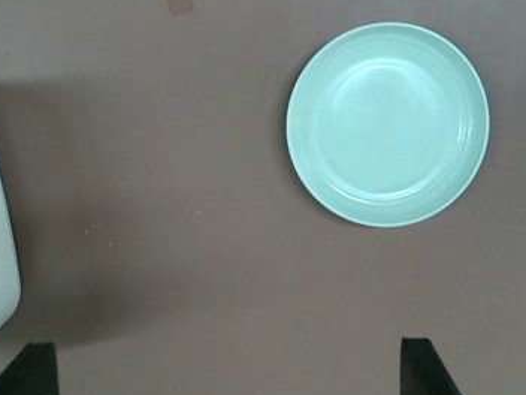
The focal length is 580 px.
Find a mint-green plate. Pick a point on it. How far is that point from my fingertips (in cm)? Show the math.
Where the fingertips would meet: at (233, 352), depth ≈ 16.4 cm
Mint-green plate: at (389, 115), depth ≈ 58.3 cm
Forward = object depth − fingertip depth = 58.3 − 16.4 = 41.9 cm
Right of the fingertips ≈ 13.1 cm
Down from the fingertips ≈ -8.0 cm
Straight-line distance = √(forward² + right² + down²) = √(41.9² + 13.1² + (-8.0)²) = 44.6 cm
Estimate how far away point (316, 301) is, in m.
0.607
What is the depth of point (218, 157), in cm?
58.9
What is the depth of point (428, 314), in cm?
61.1
